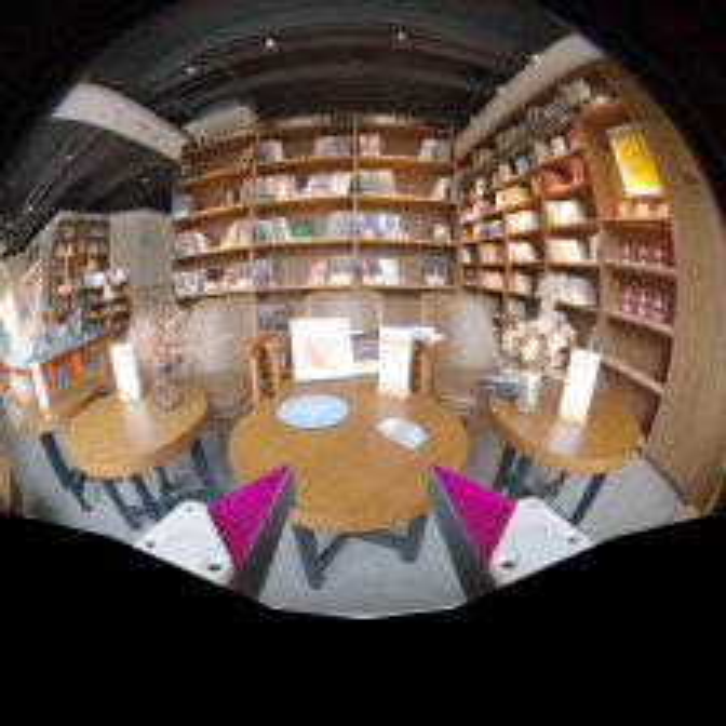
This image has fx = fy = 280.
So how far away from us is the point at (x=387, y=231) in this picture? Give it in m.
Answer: Its depth is about 2.135 m.
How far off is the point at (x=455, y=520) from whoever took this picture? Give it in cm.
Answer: Roughly 9.8 cm from the viewpoint.
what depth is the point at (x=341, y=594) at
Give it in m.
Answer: Its depth is about 0.661 m.
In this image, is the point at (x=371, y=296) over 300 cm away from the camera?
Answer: no
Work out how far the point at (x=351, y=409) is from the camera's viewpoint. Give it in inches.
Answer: Maybe 31.7 in.
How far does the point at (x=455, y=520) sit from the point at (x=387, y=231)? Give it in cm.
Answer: approx 233.0 cm
